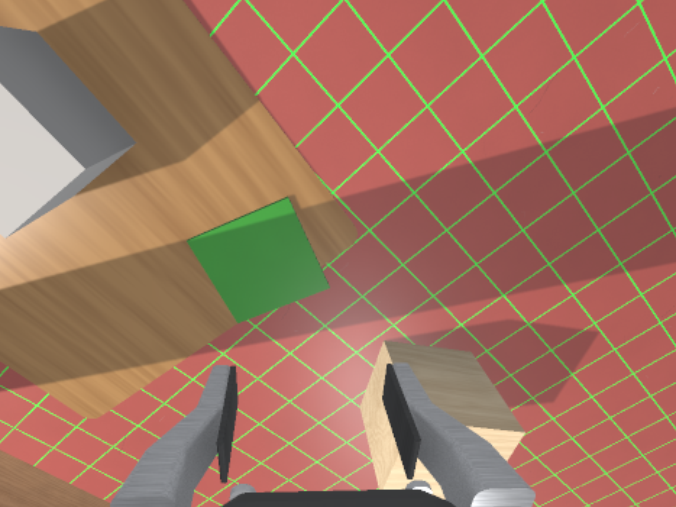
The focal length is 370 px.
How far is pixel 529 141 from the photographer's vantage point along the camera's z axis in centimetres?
18.1

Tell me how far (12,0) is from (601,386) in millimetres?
367

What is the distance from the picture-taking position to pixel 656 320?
0.242 m

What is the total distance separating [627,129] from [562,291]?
0.087 meters

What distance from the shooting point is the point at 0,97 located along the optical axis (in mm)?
98

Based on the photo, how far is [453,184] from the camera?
18.5 cm

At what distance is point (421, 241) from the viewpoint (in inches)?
7.74

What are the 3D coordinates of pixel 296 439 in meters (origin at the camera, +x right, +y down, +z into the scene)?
(-0.030, 0.125, 0.252)

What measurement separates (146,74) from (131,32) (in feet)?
0.051

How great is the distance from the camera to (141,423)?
0.750 feet

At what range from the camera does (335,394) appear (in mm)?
238

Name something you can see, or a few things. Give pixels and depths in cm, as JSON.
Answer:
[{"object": "block", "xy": [446, 390], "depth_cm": 19.9}, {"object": "tile", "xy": [259, 261], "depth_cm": 18.5}]

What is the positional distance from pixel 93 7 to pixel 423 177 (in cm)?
15.4

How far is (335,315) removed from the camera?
0.690 ft

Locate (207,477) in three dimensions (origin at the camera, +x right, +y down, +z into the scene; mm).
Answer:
(-94, 159, 259)
